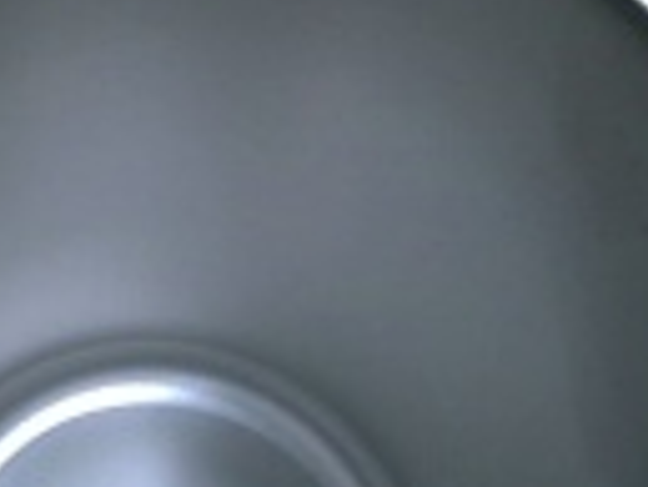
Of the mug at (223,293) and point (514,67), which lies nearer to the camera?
The nearer one is point (514,67).
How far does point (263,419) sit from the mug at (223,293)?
About 0.014 m, straight-line.
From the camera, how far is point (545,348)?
Maybe 0.103 m.
